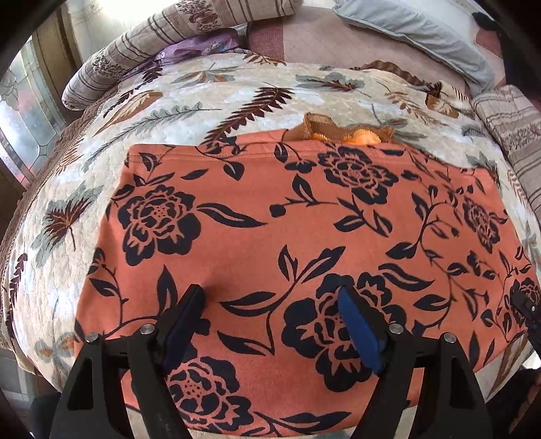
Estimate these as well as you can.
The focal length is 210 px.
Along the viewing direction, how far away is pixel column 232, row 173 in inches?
6.8

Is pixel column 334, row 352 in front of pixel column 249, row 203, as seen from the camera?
Yes

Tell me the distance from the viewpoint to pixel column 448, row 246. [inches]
5.1

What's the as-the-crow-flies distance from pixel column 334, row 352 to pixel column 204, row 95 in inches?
15.5

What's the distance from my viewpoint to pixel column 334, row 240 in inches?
5.3

